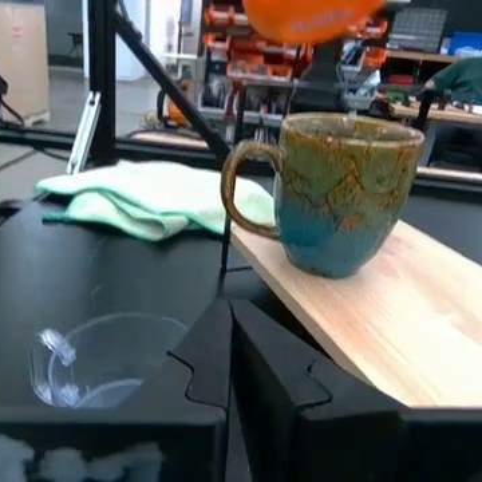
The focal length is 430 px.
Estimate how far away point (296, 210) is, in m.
0.320
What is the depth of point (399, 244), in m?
0.413
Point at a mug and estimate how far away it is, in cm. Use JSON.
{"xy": [346, 158], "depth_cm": 28.3}
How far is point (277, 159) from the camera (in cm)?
32.0
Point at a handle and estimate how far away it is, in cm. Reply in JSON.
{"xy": [247, 147], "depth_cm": 31.5}
